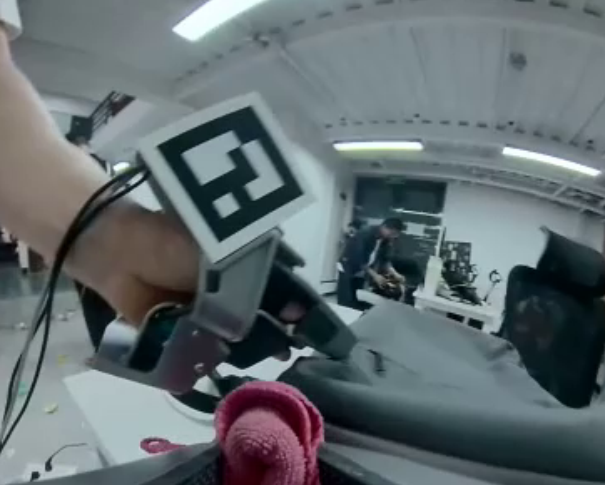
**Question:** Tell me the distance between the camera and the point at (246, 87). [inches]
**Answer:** 122.9

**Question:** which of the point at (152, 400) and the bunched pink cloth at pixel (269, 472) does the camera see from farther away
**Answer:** point at (152, 400)

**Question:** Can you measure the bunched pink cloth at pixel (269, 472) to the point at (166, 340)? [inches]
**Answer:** 3.5

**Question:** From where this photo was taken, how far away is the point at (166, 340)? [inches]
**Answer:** 4.5

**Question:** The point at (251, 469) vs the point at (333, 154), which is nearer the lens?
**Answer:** point at (251, 469)

